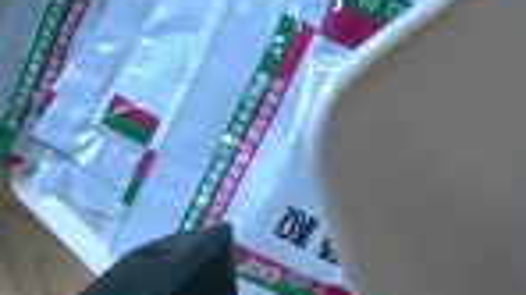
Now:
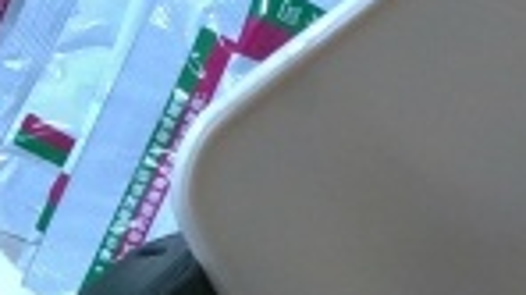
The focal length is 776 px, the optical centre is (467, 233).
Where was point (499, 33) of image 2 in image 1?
out of view
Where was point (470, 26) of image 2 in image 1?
out of view
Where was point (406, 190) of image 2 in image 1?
out of view
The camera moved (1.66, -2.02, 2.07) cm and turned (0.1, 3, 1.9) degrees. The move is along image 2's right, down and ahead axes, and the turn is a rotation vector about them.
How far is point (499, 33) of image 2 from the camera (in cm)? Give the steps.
In image 1: out of view, so can't triangulate
Estimated depth ≈ 9.5 cm
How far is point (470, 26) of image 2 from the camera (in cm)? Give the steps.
In image 1: out of view, so can't triangulate
Estimated depth ≈ 9.0 cm
